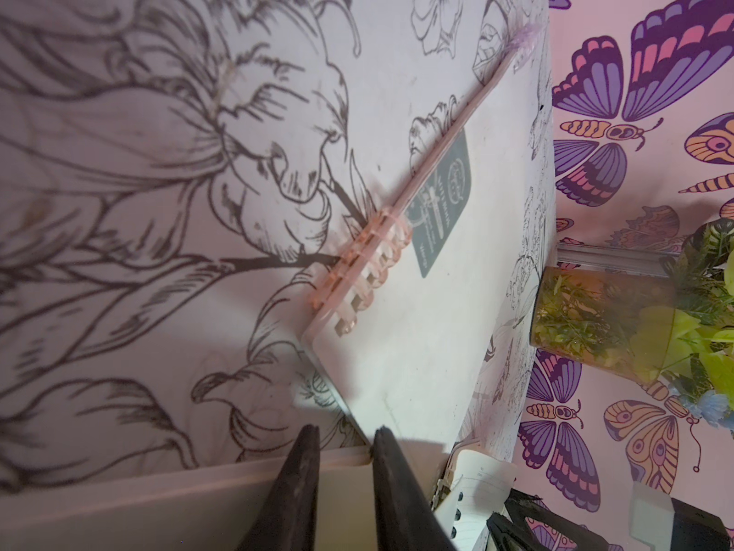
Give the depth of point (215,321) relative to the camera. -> 6.9 centimeters.
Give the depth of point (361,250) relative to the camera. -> 10.0 centimeters.
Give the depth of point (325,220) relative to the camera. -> 9.3 centimeters.
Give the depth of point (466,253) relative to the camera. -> 18.0 centimeters.
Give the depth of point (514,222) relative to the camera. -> 28.5 centimeters.
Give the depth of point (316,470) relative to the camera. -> 8.5 centimeters.
